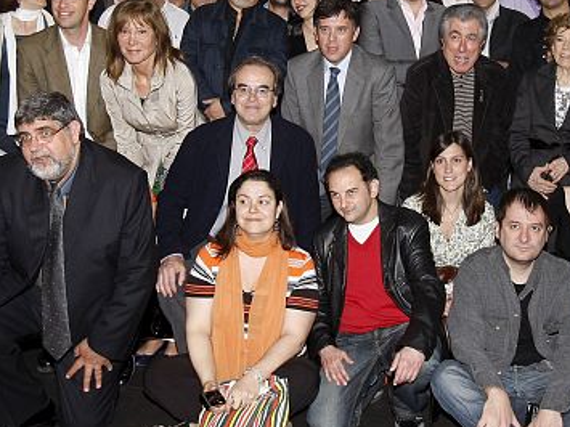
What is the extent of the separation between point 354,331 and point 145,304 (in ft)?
2.83

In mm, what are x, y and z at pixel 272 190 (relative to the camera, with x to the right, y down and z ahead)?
(-48, -89, 3748)

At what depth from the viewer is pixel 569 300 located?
11.9 feet

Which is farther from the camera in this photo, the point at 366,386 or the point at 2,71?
the point at 2,71

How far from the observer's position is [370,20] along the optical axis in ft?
17.3

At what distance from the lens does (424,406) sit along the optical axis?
13.0ft

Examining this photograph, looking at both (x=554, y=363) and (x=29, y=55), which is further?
(x=29, y=55)

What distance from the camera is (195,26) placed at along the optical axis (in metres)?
5.31

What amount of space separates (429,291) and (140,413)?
51.4 inches

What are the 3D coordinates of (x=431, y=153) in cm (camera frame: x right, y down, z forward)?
(64, -26, 428)

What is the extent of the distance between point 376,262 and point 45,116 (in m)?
1.41

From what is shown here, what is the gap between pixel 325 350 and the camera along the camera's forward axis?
151 inches

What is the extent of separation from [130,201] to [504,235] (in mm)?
1434

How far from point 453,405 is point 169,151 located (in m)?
1.91

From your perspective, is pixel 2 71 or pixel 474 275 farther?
pixel 2 71

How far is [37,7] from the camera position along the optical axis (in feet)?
16.4

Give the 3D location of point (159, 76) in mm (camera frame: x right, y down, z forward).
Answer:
(-585, -643, 4614)

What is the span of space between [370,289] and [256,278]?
494 millimetres

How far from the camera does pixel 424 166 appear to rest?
480cm

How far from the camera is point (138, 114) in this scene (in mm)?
4624

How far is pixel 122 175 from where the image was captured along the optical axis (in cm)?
387
